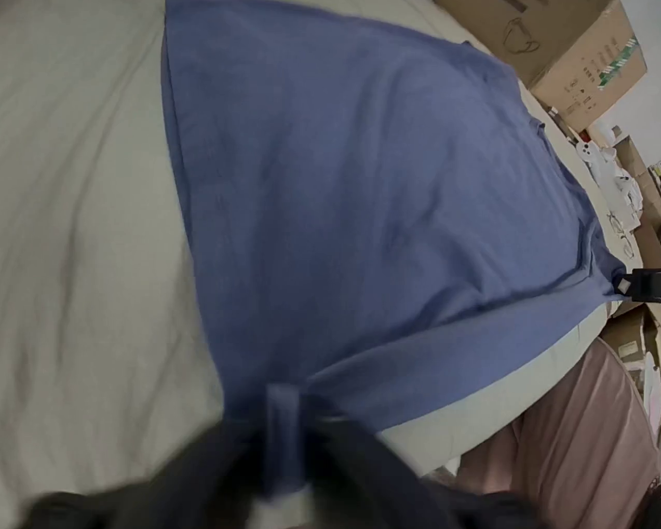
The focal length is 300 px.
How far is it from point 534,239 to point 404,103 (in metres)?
0.194

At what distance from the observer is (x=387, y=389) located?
0.160m

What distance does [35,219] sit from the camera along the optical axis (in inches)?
4.14

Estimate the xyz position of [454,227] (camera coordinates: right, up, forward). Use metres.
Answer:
(0.095, 0.029, 0.215)

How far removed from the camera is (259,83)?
0.205 meters

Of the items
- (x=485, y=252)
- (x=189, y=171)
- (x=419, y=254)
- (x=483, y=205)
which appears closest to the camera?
(x=189, y=171)

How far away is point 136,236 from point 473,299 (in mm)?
219

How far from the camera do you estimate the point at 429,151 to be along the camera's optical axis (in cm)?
24.6

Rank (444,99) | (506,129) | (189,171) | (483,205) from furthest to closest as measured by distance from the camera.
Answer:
(506,129), (444,99), (483,205), (189,171)

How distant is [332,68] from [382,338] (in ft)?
0.826

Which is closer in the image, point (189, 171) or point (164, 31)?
point (189, 171)

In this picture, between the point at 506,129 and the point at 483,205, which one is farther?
the point at 506,129

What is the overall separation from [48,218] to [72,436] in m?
0.117

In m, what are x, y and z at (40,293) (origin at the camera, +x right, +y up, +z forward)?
(-0.142, -0.013, 0.097)

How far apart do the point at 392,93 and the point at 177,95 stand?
0.206 metres

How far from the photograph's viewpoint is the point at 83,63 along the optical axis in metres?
0.155

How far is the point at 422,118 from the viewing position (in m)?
0.268

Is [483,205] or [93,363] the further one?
[483,205]

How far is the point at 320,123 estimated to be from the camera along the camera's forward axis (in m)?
0.209

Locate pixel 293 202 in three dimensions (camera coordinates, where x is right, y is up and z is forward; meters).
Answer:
(-0.022, 0.037, 0.174)

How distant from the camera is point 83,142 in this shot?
0.132 m

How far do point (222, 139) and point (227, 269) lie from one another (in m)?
0.091

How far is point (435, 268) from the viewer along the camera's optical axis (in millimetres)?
197
